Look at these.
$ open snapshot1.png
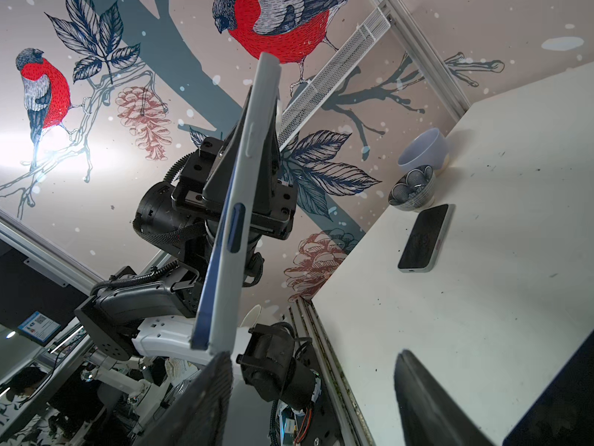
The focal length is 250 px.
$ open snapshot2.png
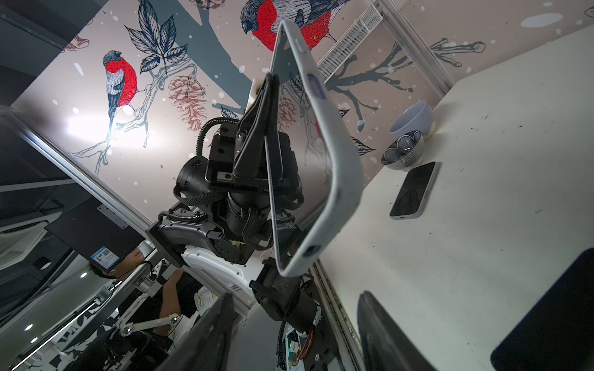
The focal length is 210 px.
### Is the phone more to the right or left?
right

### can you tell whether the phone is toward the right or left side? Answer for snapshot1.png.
right

